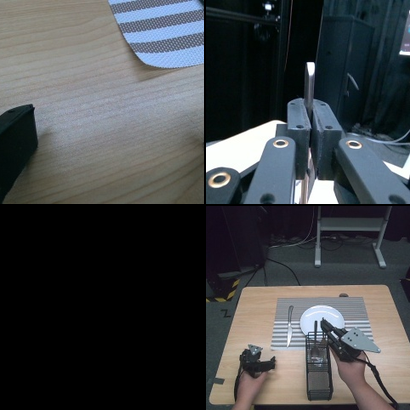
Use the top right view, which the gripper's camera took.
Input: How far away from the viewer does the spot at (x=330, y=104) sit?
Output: 5.3 ft.
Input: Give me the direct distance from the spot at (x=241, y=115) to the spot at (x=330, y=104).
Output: 2.5 ft.
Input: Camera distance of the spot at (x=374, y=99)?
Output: 6.9 ft.
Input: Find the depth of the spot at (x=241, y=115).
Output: 4.9 ft.
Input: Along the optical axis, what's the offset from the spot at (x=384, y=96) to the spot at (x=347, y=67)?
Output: -1.5 ft.
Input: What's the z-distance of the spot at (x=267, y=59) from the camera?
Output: 5.0 ft.
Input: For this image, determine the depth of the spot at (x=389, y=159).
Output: 5.5 ft.
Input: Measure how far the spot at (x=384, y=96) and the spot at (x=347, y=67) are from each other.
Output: 2.3 ft.
